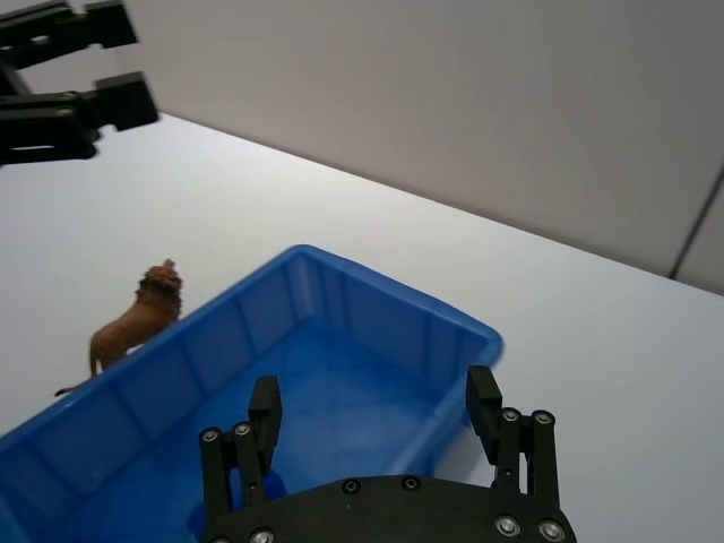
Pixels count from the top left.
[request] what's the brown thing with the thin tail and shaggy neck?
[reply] It's a toy lion figurine.
[request] Does pixel 37,284 lie beyond 1000 millimeters of the camera?
[reply] no
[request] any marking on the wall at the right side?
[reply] A dark, slanted seam line
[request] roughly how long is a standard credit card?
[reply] A standard credit card is about 85.6 mm long.
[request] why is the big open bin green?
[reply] It's not green, it's blue.
